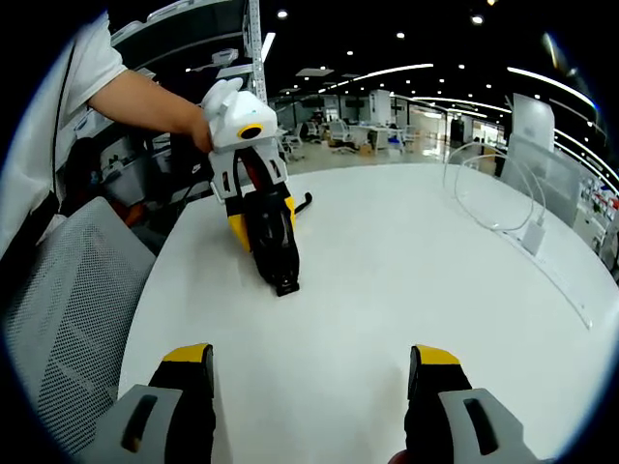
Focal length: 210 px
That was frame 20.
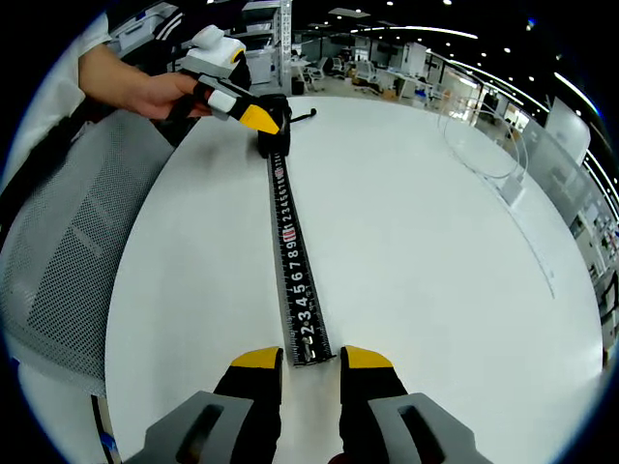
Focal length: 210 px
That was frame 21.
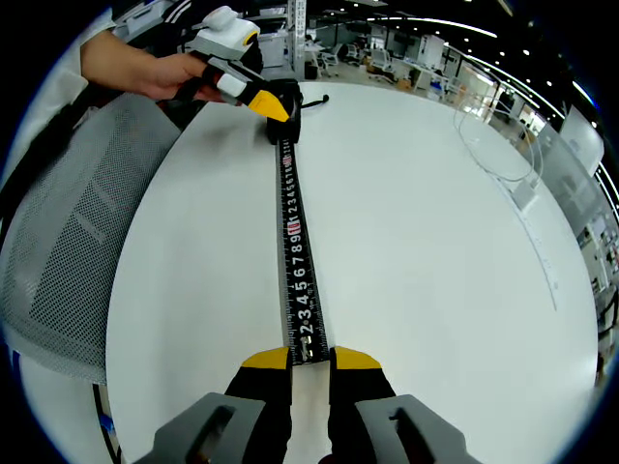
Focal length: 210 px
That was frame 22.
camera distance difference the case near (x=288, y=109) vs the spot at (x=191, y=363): 0.4 ft.
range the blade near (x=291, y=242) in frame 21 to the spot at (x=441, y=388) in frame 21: 0.6 ft.
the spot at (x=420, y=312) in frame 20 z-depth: 0.5 ft.
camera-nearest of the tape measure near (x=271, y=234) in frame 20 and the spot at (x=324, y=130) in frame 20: The tape measure near (x=271, y=234) in frame 20.
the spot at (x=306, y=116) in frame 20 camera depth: 16.3 ft.
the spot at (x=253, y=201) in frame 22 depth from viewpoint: 0.6 ft.
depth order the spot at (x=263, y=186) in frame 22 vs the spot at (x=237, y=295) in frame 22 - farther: The spot at (x=263, y=186) in frame 22.
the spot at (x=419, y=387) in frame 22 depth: 0.4 ft.
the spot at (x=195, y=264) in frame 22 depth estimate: 0.5 ft.
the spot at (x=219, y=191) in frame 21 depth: 0.7 ft.
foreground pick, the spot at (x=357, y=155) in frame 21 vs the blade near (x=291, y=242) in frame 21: The blade near (x=291, y=242) in frame 21.
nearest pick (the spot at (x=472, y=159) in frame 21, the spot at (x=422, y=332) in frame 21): The spot at (x=422, y=332) in frame 21.
